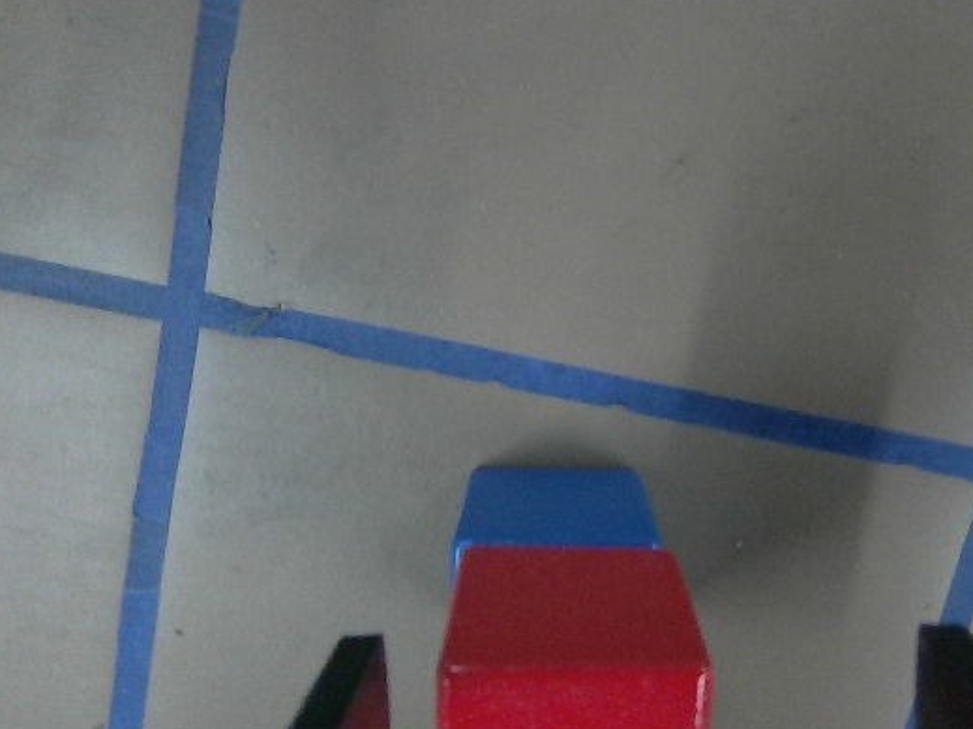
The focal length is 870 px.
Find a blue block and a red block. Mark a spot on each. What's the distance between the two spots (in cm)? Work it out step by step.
Blue block: pixel (516, 506), depth ≈ 21.9 cm
Red block: pixel (574, 666), depth ≈ 15.5 cm
Offset across the image ≈ 2.2 cm
Depth offset = 21.9 − 15.5 = 6.4 cm
Total distance = √(offset across the image² + depth offset²) = √(2.2² + 6.4²) = 6.8 cm
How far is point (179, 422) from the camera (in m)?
0.241
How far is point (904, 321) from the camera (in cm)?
24.5
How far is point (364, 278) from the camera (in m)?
0.236
